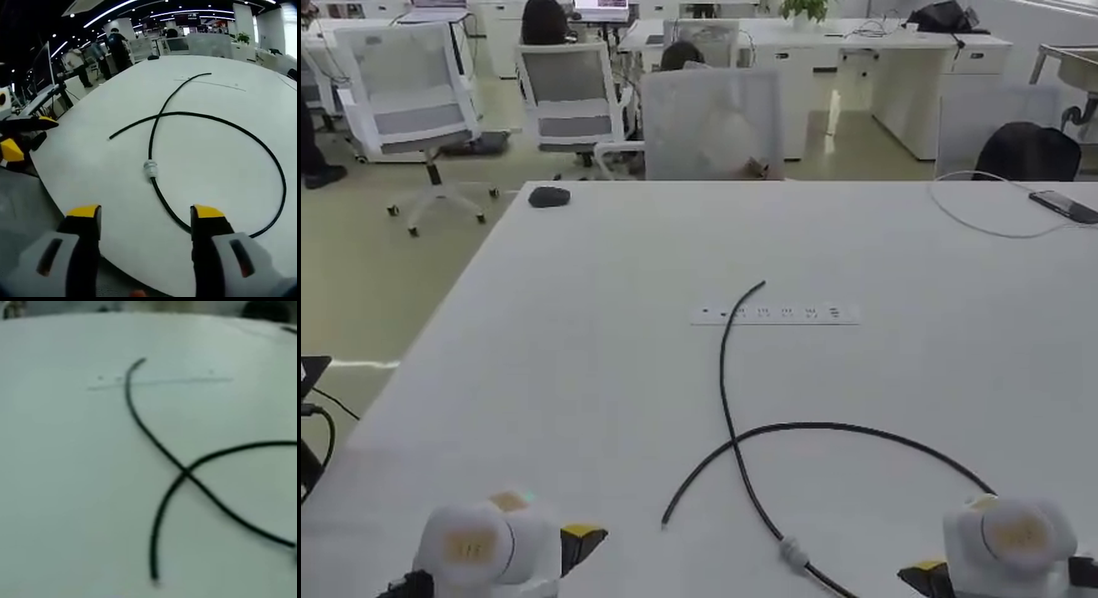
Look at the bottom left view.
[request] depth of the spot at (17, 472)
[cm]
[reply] 35.8 centimeters.
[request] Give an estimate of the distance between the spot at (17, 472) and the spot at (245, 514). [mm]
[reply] 263 millimeters.
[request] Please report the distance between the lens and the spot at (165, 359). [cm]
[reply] 69.1 centimeters.
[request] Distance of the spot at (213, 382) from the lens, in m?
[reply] 0.607 meters.
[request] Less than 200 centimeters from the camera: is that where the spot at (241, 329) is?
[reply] Yep.
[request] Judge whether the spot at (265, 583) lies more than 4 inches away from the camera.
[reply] Yep.
